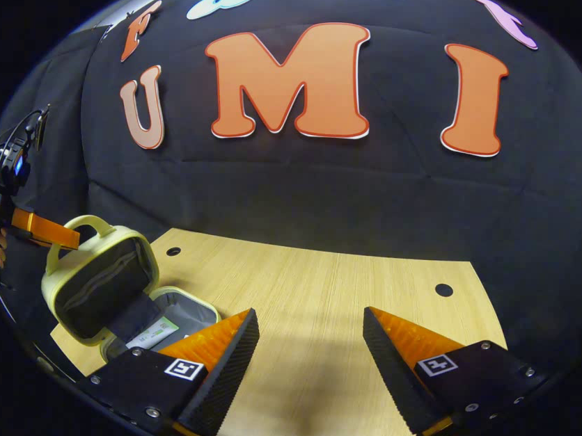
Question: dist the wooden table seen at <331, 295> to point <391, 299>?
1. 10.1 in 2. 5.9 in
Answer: 2

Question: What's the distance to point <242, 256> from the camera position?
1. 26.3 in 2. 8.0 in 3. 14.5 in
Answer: 1

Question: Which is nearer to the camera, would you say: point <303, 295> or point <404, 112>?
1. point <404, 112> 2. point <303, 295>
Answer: 1

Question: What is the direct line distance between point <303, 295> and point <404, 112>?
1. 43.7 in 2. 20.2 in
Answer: 2

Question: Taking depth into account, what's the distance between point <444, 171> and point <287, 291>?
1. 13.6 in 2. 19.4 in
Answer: 2

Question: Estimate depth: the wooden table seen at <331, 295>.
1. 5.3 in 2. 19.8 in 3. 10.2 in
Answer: 2

